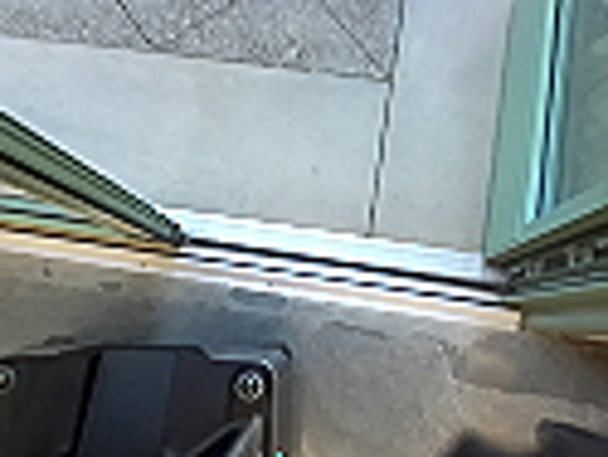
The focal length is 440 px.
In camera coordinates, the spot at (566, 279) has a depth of 79 cm.
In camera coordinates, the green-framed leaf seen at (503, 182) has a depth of 109 cm.
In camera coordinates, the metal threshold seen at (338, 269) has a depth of 117 cm.
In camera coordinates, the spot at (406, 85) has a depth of 123 cm.
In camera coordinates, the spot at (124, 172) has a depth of 129 cm.
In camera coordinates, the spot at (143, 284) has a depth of 126 cm.
